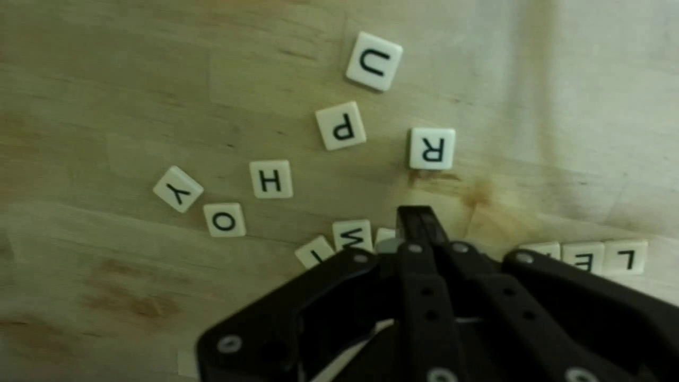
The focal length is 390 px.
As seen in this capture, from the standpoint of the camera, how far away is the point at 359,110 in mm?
172

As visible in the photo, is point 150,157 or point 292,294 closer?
point 292,294

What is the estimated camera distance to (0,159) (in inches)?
7.86

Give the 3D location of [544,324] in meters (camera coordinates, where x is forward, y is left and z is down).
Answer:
(0.085, -0.044, 0.029)

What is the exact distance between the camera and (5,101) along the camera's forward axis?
18.5 centimetres

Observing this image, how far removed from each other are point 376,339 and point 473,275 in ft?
0.115

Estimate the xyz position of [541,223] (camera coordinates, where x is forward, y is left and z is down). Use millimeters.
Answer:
(188, -96, 15)

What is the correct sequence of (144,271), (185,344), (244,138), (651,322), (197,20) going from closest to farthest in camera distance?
(651,322)
(197,20)
(244,138)
(144,271)
(185,344)

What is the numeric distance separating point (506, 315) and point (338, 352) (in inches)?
1.94

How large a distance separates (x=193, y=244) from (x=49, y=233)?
83 mm

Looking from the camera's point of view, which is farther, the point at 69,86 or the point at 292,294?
the point at 69,86

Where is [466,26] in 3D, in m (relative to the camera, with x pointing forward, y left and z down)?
(0.153, -0.049, -0.065)

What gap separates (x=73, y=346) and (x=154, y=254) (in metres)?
0.107

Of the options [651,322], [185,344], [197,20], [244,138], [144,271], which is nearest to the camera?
[651,322]

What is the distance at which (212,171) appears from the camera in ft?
0.627

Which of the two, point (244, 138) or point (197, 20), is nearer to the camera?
point (197, 20)

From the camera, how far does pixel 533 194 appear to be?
0.595 feet

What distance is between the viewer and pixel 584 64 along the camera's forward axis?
155 millimetres

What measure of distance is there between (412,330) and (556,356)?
2.7cm

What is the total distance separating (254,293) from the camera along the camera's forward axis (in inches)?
8.77

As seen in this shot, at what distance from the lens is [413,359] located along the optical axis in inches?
2.84

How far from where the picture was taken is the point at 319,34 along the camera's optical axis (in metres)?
0.159

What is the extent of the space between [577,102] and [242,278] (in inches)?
7.29
